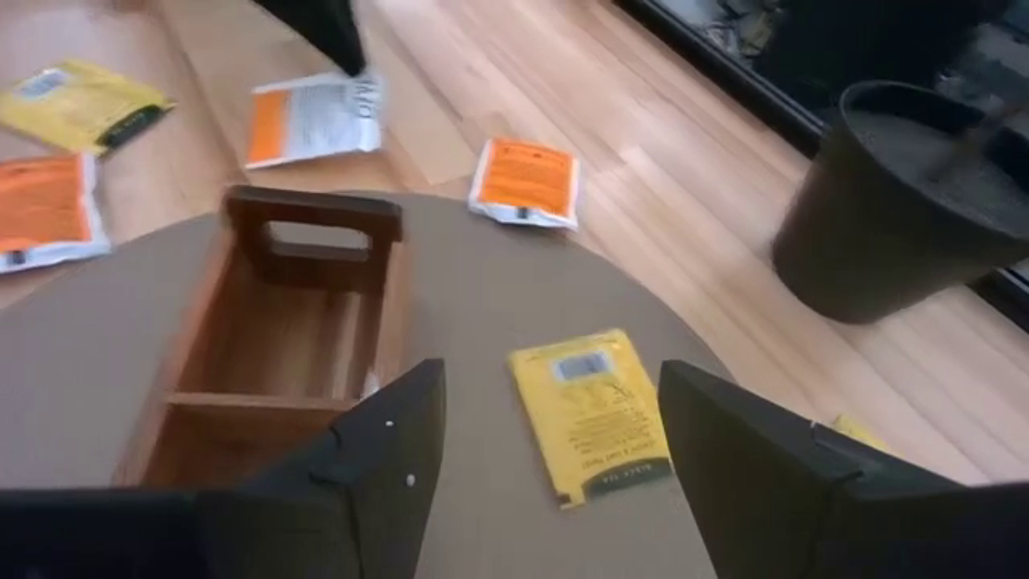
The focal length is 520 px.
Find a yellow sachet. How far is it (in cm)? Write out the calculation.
Location: (594, 414)
Edges: (568, 340), (621, 485)
Size in the image = √((621 - 568)² + (485 - 340)²) = 154 px
Real size ≈ 7.1 cm
Distance = focal length · real size / size in the image = 520 · 7.1 / 154 = 24.0 cm
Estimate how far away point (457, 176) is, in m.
0.327
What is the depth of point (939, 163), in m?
0.265
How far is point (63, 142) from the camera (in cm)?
28.1
